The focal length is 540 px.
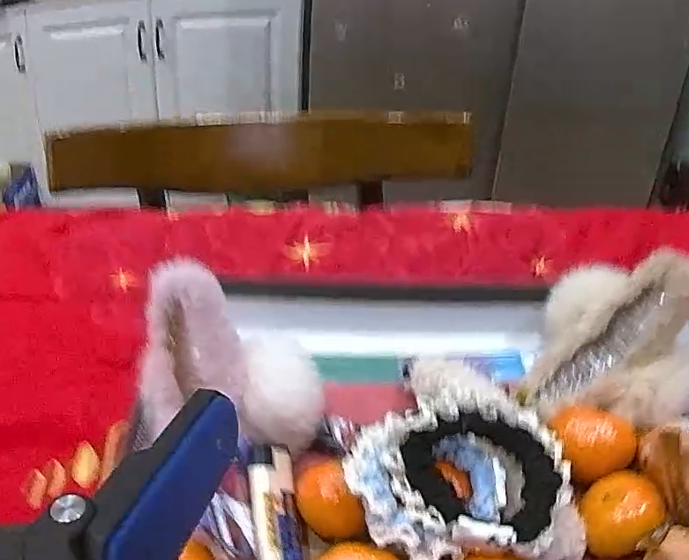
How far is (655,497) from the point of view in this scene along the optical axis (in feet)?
0.62

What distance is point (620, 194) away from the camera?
1245mm

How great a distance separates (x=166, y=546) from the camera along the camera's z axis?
83mm

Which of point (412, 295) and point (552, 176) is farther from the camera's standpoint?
point (552, 176)

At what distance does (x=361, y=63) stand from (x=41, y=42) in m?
1.04

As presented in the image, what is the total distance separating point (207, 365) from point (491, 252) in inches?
9.35

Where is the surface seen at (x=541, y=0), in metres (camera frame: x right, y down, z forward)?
(0.386, -0.580, 0.955)

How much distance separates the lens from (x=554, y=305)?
0.911ft

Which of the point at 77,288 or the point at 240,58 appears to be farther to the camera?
the point at 240,58

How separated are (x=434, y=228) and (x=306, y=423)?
0.727 feet

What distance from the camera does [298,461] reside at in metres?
0.23

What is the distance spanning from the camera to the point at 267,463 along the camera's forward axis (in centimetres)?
21.5

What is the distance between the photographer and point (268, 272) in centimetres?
37.1

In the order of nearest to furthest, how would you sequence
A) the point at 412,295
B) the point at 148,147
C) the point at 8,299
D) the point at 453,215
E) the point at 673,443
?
the point at 673,443 → the point at 412,295 → the point at 8,299 → the point at 453,215 → the point at 148,147

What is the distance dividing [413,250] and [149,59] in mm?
1336

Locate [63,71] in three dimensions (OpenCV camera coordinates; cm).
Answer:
(-88.6, -58.7, 139.6)

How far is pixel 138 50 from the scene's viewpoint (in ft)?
4.55

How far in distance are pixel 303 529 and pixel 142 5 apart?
151.0 centimetres

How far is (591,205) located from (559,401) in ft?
3.83

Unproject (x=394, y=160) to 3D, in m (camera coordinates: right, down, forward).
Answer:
(0.055, -0.134, 0.595)

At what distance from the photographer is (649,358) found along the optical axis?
23.0 cm

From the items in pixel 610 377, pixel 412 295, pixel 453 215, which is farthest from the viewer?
pixel 453 215

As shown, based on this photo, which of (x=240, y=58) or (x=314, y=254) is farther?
(x=240, y=58)
